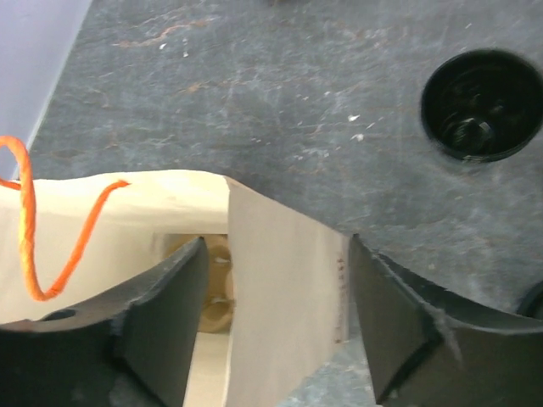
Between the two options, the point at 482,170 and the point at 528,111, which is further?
the point at 482,170

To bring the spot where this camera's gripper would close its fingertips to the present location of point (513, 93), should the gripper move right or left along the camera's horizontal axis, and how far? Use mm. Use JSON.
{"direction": "right", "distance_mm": 193}

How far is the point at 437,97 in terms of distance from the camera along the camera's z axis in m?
0.303

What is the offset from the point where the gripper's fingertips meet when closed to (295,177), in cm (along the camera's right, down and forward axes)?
(2.6, -4.8, 28.3)

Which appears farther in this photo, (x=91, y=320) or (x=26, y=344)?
(x=91, y=320)

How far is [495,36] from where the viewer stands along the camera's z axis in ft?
1.231

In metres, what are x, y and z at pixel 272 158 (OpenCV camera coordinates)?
(0.002, -0.054, 0.448)

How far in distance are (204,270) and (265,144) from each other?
330mm

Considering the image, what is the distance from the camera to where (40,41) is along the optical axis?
0.642 metres

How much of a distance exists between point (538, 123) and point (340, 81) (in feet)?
0.737

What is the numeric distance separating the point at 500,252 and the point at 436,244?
0.057 metres

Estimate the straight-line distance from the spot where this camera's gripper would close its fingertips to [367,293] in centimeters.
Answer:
4.4

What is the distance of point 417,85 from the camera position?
1.302ft

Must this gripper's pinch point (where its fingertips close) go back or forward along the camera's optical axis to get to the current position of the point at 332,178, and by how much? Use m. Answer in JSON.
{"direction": "forward", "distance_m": 0.266}

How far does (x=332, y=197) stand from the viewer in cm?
41.2

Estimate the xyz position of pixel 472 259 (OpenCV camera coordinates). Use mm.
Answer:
(196, 55, 349)

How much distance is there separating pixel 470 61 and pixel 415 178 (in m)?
0.129

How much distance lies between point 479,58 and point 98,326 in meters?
0.323

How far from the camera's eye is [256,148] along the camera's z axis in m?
0.458

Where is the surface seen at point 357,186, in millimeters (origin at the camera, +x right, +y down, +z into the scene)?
(96, -18, 403)

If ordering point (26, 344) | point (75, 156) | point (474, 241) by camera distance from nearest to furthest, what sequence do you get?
point (26, 344) → point (474, 241) → point (75, 156)

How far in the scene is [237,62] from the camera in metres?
0.492

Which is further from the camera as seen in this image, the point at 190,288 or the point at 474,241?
the point at 474,241

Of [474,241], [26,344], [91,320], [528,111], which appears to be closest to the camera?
[26,344]

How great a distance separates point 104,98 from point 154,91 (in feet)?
0.313

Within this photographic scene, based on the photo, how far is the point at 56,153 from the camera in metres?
0.593

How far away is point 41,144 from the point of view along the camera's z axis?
23.99 inches
